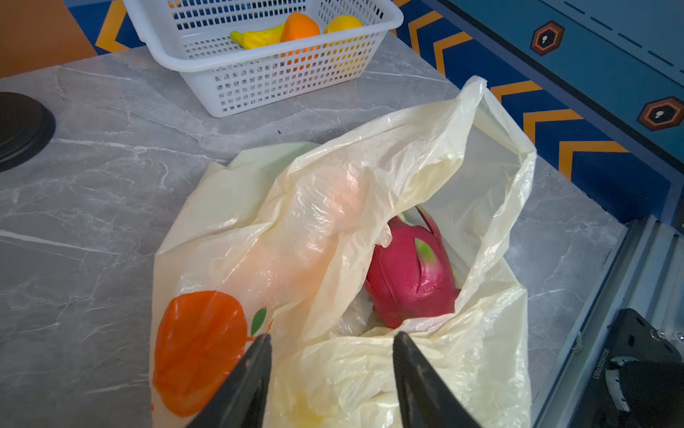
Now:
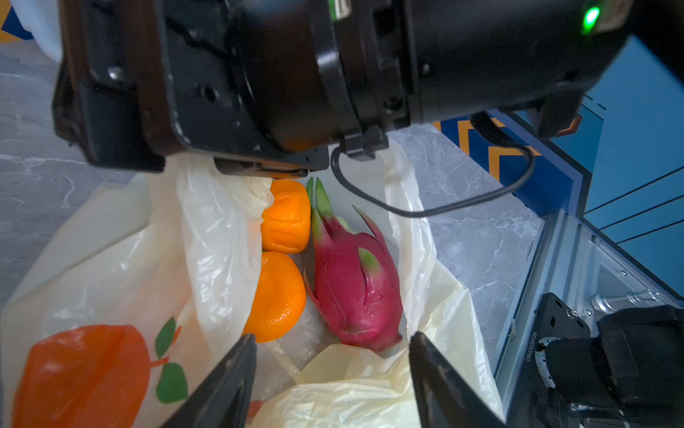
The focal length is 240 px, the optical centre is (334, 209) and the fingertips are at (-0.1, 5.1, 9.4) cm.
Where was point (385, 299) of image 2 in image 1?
[439, 291]
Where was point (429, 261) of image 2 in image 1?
[490, 258]
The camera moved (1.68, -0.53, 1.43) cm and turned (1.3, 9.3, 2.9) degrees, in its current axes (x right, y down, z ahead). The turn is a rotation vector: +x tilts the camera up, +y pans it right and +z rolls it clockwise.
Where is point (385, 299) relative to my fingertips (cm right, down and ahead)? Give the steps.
In image 1: (439, 291)
Lens distortion: small
Corrected for the turn = (439, 291) rotated by (-1.3, -9.3, -2.9) degrees = (400, 288)
Disparity in x = 400 - 385 = 15 px
Pixels from centre = 400 - 334 = 66 px
Depth = (focal length * move right - pixels from centre * move ahead) / disparity = (240 * 1.68 - 66 * 1.43) / 15 = (403.2 - 94.38) / 15 = 308.82 / 15 = 20.6 cm
Right of the camera ≈ 4.5 cm
Down from the camera ≈ 7.2 cm
From the fingertips = (right, down, depth) - fingertips = (4.5, 7.2, 20.6) - (-0.1, 5.1, 9.4) = (4.6, 2.1, 11.2) cm
If I closed now, would that point be between the fingertips? no
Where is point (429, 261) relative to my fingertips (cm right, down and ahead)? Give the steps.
In image 1: (490, 258)
Lens distortion: small
Corrected for the turn = (490, 258) rotated by (-1.3, -9.3, -2.9) degrees = (442, 253)
Disparity in x = 442 - 429 = 13 px
Pixels from centre = 442 - 334 = 108 px
Depth = (focal length * move right - pixels from centre * move ahead) / disparity = (240 * 1.68 - 108 * 1.43) / 13 = (403.2 - 154.44) / 13 = 248.76 / 13 = 19.1 cm
Right of the camera ≈ 7.6 cm
Down from the camera ≈ 3.9 cm
From the fingertips = (right, down, depth) - fingertips = (7.6, 3.9, 19.1) - (-0.1, 5.1, 9.4) = (7.7, -1.2, 9.7) cm
If I closed now, would that point be between the fingertips? no
